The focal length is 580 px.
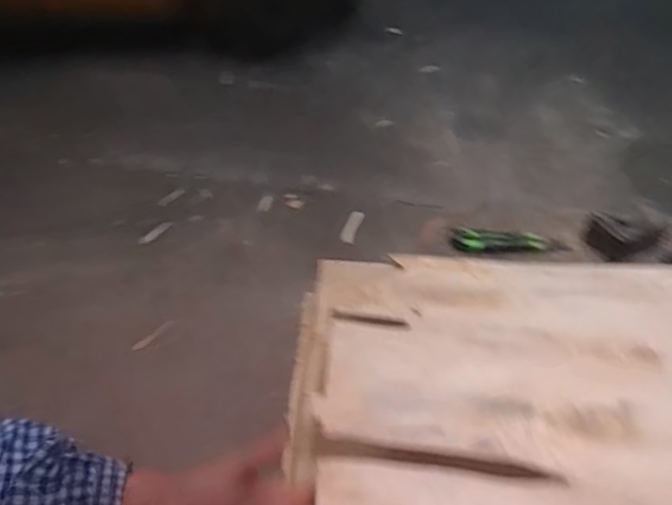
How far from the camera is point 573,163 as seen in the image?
2161 millimetres

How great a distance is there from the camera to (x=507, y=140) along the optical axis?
225.2cm

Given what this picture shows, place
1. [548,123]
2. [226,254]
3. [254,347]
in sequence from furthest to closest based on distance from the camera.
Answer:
[548,123]
[226,254]
[254,347]

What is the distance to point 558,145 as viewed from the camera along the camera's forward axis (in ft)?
7.150

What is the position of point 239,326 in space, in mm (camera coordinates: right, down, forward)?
(-274, 210, 1645)

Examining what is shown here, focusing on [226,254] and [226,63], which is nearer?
[226,254]

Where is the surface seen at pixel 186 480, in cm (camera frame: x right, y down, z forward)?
(-11.5, 17.4, 44.3)

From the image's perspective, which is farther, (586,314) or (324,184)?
(324,184)

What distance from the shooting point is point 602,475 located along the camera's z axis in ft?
1.548

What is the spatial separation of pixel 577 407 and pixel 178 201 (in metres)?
1.670

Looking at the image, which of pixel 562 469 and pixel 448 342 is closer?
pixel 562 469

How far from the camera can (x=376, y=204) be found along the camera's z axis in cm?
206.9

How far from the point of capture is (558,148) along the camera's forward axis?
2.179m

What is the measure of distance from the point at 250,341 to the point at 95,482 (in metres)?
1.203

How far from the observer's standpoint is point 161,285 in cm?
172.3

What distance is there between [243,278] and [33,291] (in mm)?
642

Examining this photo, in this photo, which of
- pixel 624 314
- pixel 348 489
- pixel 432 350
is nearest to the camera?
pixel 348 489

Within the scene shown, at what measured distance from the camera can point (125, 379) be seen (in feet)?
5.285

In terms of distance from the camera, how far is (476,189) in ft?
6.608

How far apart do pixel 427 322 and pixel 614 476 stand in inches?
8.79

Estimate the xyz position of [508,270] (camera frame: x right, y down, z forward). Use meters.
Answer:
(0.218, 0.022, 0.731)

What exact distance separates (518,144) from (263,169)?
3.148 feet

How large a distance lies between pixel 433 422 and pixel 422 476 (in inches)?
2.19
